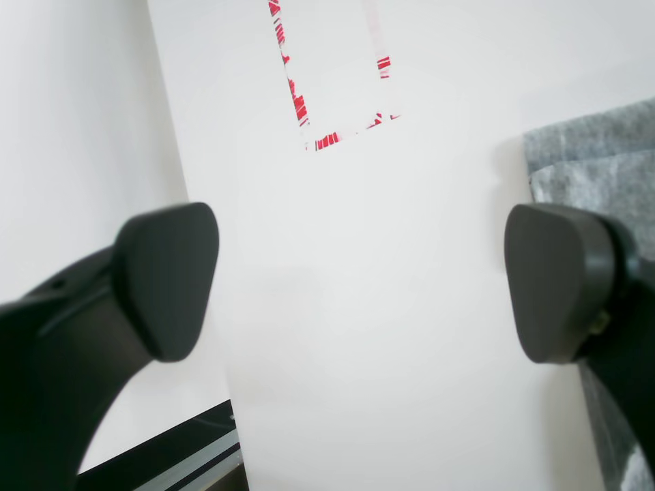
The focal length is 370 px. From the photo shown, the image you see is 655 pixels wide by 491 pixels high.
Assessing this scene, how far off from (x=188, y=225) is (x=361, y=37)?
235 mm

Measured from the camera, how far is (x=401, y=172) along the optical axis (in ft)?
0.829

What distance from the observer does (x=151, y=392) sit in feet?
1.517

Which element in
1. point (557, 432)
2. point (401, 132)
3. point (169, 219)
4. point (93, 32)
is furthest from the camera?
point (93, 32)

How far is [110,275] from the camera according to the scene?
74 millimetres

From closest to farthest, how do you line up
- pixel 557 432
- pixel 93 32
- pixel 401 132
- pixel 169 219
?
pixel 169 219 → pixel 557 432 → pixel 401 132 → pixel 93 32

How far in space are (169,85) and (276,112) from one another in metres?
0.153

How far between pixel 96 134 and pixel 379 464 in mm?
553

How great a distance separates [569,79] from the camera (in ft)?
0.629

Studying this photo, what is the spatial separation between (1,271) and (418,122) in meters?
0.482

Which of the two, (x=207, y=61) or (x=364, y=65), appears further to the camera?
(x=207, y=61)

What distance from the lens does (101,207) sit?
54.4 cm

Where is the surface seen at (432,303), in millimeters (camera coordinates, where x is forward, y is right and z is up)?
(242, 70, -39)

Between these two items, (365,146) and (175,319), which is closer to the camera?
(175,319)

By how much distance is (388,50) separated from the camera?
25.6 centimetres

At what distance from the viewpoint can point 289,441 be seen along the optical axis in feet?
1.058

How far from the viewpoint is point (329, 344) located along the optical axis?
0.962 ft

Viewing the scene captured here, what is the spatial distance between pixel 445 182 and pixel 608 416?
6.34 inches

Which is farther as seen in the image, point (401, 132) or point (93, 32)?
point (93, 32)

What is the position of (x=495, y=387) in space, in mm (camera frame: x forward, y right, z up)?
(219, 104, -88)

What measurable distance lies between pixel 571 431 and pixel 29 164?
0.610m

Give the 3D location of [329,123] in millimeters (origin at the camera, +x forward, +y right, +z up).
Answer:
(286, 3, 93)

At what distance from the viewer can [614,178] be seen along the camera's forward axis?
0.180 meters
